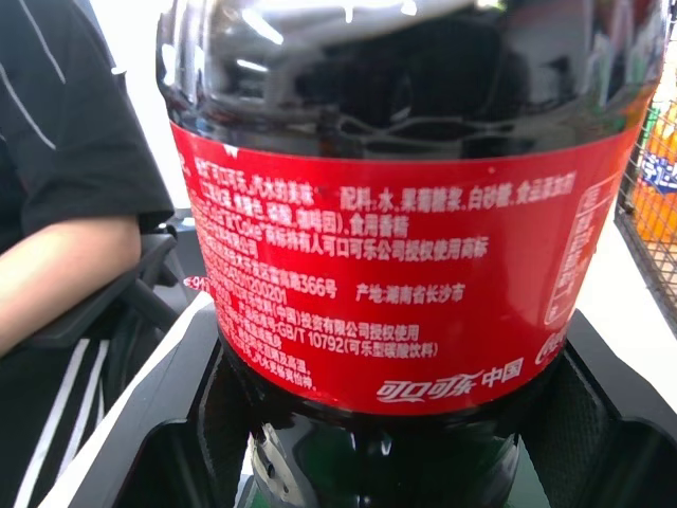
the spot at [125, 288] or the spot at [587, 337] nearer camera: The spot at [587, 337].
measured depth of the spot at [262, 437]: 3 inches.
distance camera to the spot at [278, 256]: 2 inches.
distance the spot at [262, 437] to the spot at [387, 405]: 1 inch.
